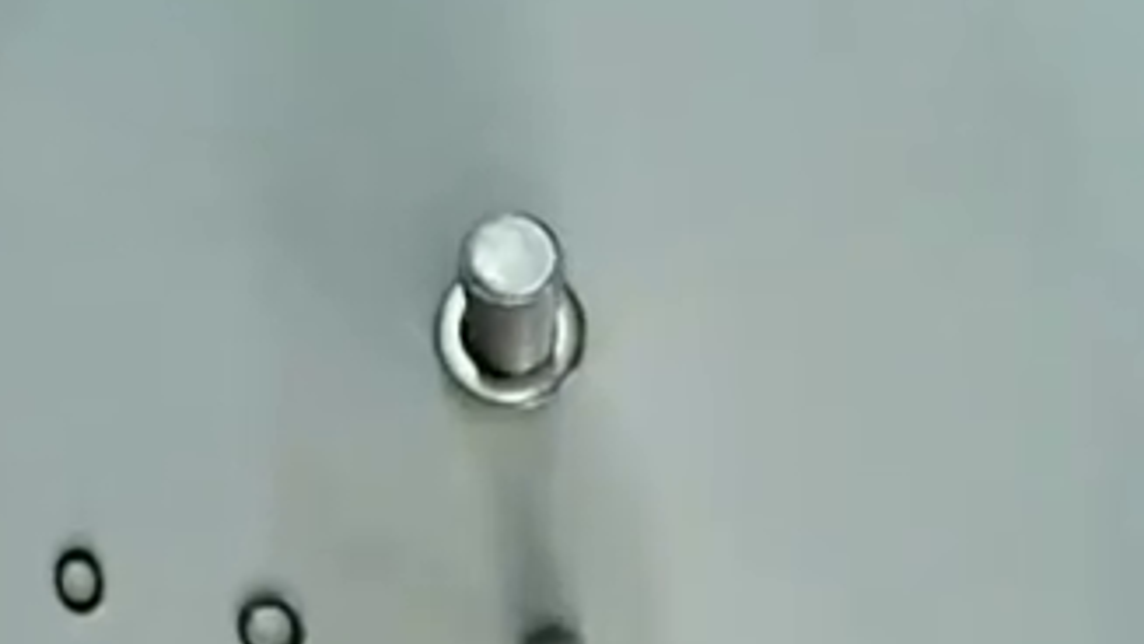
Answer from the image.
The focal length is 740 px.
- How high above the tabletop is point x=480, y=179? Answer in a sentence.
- Its height is 0.0cm.
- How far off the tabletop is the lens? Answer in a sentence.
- It's 18.7cm up.
